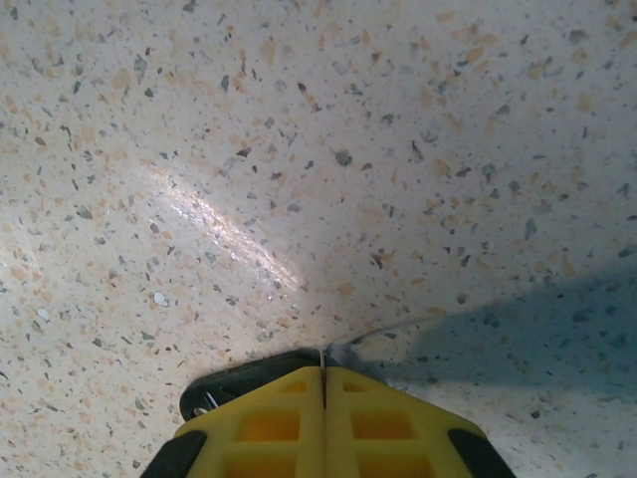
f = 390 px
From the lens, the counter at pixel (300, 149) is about 3.4 inches away.
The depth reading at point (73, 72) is 3.6 inches.
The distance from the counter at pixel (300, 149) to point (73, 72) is 2.3 inches.
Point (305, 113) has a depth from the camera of 3.3 inches.
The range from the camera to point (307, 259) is 3.7 inches.
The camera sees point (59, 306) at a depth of 4.5 inches.
